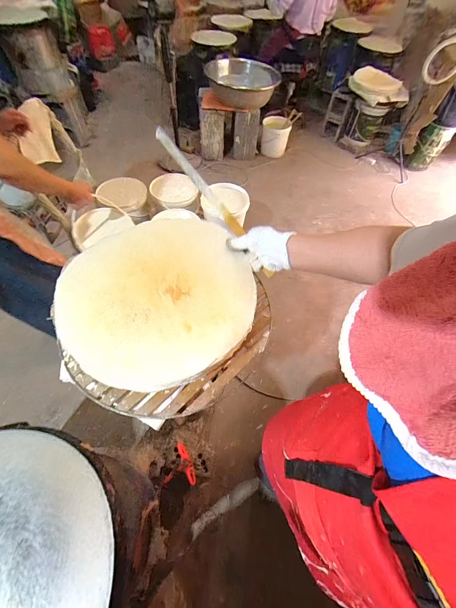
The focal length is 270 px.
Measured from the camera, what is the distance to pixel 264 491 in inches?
41.49

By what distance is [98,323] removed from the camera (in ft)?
1.608

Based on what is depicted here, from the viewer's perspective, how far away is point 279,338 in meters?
1.524

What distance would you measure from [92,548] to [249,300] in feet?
1.434

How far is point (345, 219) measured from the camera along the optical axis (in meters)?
2.187

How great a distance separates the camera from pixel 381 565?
0.912 feet

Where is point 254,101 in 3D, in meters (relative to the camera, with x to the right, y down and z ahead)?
(0.222, -1.671, 2.218)

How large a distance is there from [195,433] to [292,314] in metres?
0.845

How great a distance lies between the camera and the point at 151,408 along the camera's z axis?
51.6 centimetres

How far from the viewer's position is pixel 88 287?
0.526 meters

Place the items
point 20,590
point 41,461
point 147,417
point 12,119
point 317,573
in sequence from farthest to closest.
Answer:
point 12,119
point 317,573
point 147,417
point 41,461
point 20,590

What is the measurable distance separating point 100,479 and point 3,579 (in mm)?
141

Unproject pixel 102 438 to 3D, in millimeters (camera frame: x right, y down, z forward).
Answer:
(-524, 562, 1118)

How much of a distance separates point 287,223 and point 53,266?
5.598 ft

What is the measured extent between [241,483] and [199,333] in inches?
38.90

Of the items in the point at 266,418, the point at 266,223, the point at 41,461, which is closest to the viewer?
the point at 41,461

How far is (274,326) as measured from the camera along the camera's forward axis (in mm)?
1561

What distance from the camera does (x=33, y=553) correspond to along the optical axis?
35.8 cm

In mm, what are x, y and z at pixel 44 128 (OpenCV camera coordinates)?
(-779, -748, 1141)

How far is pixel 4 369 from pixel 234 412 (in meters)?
1.208

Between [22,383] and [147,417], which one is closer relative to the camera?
[147,417]

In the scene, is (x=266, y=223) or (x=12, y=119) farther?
(x=266, y=223)

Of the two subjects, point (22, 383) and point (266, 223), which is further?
point (266, 223)
